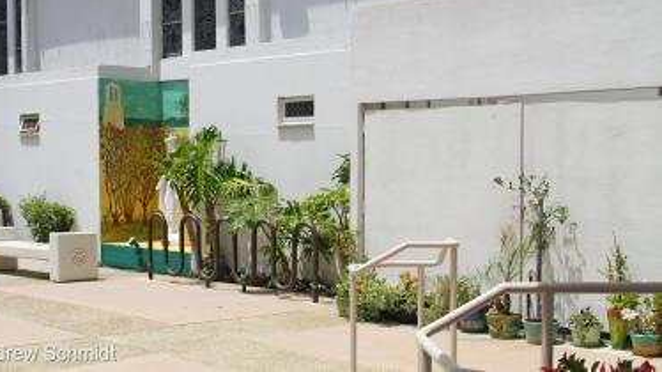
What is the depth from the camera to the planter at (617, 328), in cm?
868.0
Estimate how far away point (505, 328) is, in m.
9.430
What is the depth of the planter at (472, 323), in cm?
978.9
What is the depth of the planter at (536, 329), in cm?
914.1
